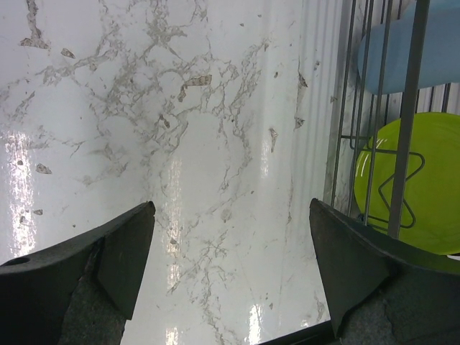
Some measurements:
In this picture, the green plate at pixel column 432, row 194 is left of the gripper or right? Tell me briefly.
Right!
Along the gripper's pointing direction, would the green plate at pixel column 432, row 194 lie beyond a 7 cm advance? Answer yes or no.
yes
